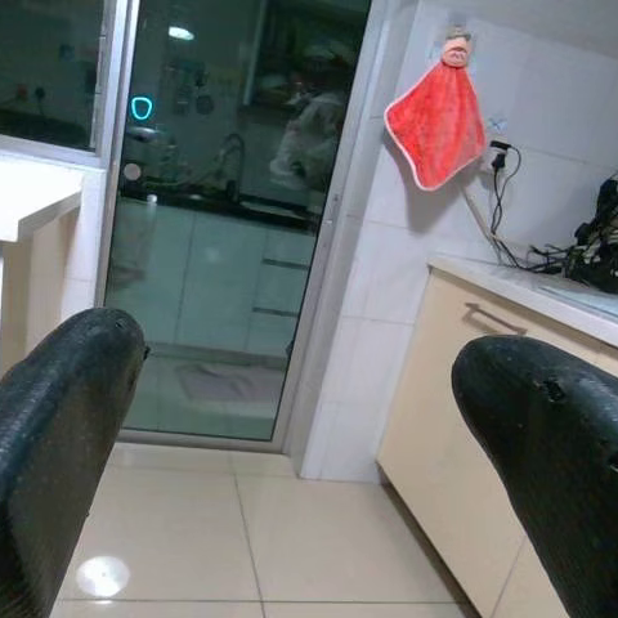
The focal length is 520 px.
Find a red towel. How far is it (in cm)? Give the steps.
Location: (435, 122)
Opposite edges: (395, 140), (475, 98)
Size in pixels = √((475 - 395)² + (140 - 98)²) = 90 px
Actual size ≈ 19.9 cm
Depth = focal length · actual size / size in pixels = 520 · 19.9 / 90 = 115.0 cm
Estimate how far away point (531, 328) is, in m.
1.017
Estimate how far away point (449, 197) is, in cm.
129.5
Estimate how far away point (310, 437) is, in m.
1.447
